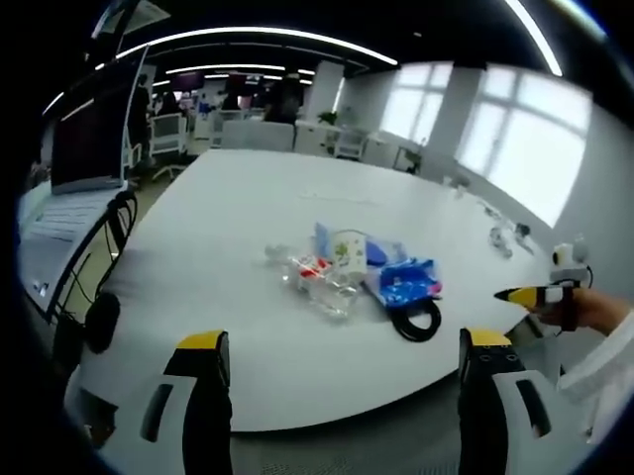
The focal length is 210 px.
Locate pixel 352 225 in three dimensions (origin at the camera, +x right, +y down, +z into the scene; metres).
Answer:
(0.037, -0.052, 0.569)

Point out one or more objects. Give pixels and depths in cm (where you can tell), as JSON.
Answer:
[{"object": "printed cup", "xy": [347, 249], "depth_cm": 35.9}, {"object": "blue packet", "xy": [406, 282], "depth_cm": 36.8}, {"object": "clear plastic bottle", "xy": [316, 284]}]

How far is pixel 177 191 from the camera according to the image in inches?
19.69

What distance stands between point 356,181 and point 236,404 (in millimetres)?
891

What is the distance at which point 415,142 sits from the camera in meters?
3.25

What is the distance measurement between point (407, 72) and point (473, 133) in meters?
2.29

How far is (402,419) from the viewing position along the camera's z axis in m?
0.20

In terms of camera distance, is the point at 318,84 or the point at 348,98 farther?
the point at 348,98

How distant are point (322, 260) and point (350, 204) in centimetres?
38.6

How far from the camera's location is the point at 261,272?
0.35m

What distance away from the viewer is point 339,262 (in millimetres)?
352

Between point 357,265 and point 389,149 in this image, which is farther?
point 389,149

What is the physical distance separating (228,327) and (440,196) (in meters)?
1.25

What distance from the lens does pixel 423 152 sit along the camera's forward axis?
1.45m

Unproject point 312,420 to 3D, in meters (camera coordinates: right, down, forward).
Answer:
(-0.030, 0.203, 0.179)

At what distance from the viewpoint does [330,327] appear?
0.30m

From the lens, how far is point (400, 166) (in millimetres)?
3179

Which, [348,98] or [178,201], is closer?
[178,201]
